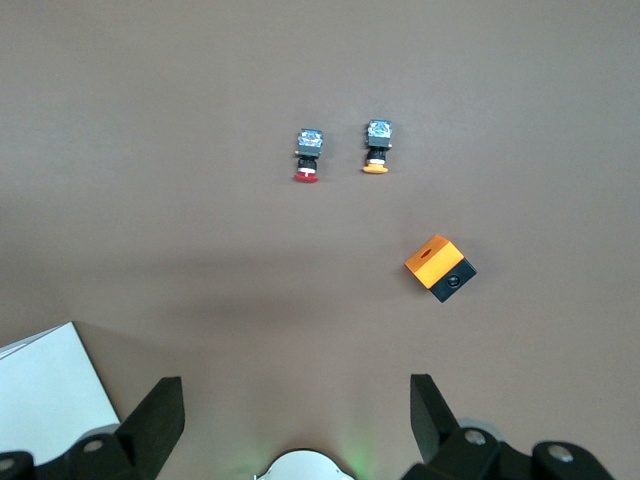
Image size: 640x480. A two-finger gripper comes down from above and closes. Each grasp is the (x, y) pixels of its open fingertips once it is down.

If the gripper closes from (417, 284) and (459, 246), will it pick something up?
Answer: Yes

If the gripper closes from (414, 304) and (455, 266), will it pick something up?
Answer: No

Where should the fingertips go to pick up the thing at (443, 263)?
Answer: [[419, 287], [462, 248]]

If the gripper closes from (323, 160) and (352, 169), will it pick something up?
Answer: No

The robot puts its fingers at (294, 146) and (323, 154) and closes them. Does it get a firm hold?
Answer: Yes

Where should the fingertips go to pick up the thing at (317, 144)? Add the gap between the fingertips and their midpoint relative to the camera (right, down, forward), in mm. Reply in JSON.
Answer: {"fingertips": [[292, 154], [326, 157]], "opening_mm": 54, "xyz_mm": [-20, -136, 616]}

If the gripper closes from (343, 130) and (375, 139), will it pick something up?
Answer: No

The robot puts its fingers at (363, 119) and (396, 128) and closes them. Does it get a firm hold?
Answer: Yes

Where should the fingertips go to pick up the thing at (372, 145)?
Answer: [[360, 145], [394, 149]]

